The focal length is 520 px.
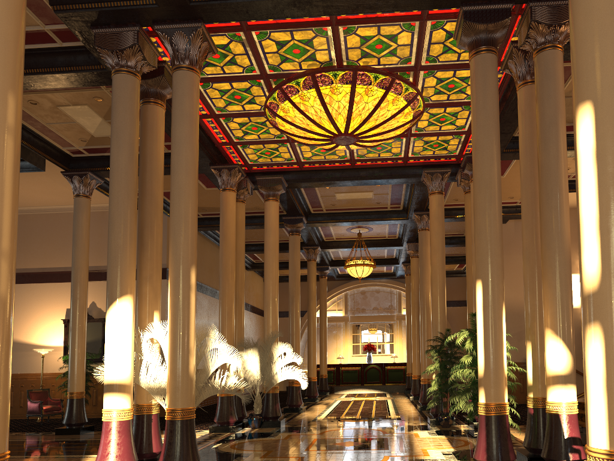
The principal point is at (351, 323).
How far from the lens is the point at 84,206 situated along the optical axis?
39.0 ft

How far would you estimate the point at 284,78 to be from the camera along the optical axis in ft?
28.5

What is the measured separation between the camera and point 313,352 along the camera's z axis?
1968cm

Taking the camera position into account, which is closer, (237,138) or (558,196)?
(558,196)

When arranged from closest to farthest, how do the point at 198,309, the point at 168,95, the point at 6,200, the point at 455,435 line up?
the point at 6,200, the point at 168,95, the point at 455,435, the point at 198,309

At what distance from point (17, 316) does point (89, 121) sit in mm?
8157

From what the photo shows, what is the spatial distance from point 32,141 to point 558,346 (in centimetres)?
1072

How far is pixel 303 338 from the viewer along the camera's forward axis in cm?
2853

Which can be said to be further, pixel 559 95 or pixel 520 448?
pixel 520 448

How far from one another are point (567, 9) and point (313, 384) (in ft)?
49.2

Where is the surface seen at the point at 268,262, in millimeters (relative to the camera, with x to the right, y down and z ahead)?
(-1894, -1440, 12343)

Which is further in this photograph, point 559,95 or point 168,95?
point 168,95

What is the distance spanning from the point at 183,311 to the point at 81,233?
22.3 feet

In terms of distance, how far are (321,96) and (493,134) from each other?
3.41 m

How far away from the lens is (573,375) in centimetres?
630

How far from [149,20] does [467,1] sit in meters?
4.06

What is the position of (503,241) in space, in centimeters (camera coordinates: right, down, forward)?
(510, -269, 1717)

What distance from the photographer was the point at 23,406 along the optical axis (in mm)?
15312

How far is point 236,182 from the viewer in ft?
38.7

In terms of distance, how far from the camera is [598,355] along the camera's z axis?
3.01 metres

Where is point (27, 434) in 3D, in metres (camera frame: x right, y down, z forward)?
(-7.07, 2.46, 11.54)

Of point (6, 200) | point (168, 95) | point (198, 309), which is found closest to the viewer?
point (6, 200)

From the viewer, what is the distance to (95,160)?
11.8 meters
